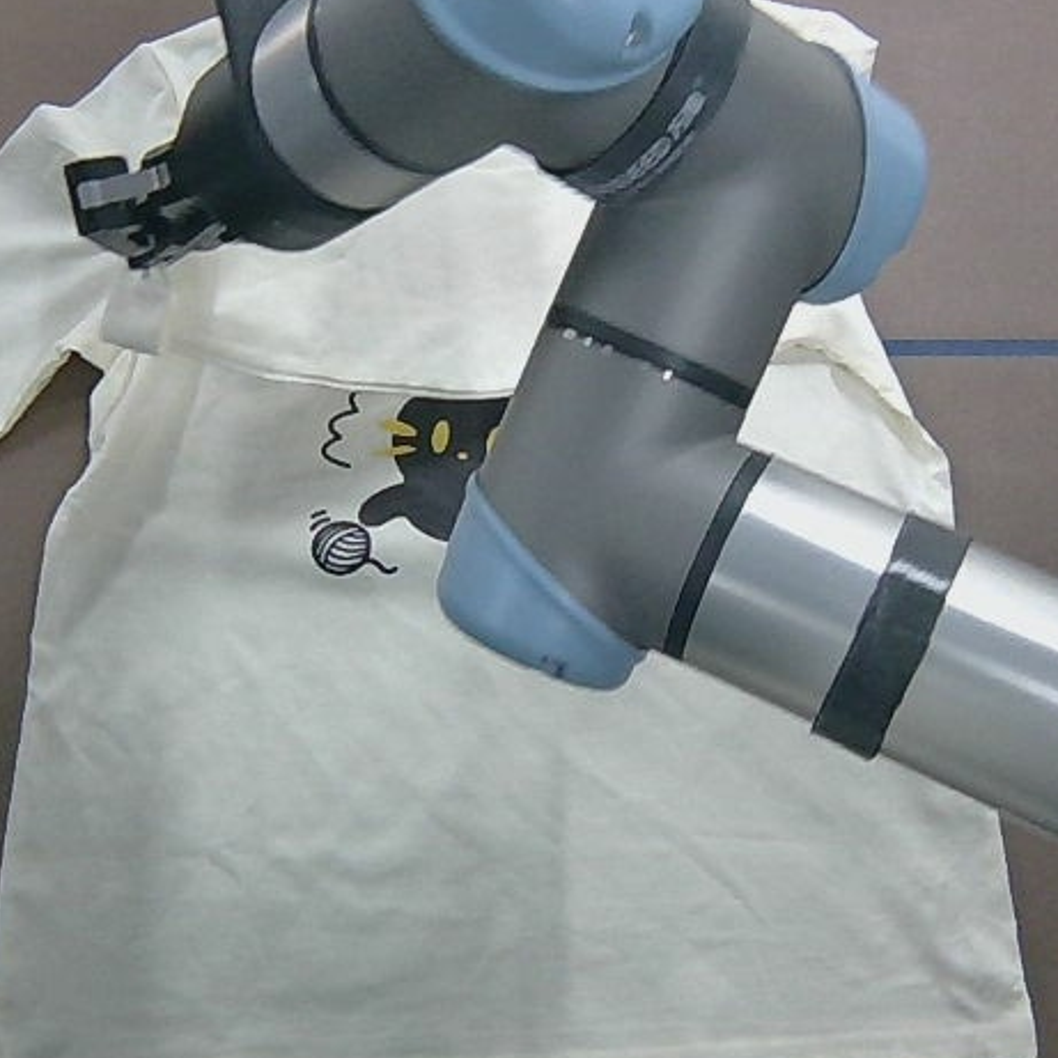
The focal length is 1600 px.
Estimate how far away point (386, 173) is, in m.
0.518
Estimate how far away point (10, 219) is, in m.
0.920
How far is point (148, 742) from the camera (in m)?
0.817
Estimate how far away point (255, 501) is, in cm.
86.1
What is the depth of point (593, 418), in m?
0.509
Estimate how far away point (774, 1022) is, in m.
0.767
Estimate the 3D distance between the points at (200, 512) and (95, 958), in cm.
23.4
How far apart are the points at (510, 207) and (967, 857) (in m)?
0.433
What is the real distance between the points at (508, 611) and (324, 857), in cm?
32.9
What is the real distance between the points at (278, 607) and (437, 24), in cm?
44.6
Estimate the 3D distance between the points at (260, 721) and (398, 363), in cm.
19.8
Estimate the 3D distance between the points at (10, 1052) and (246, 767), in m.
0.170
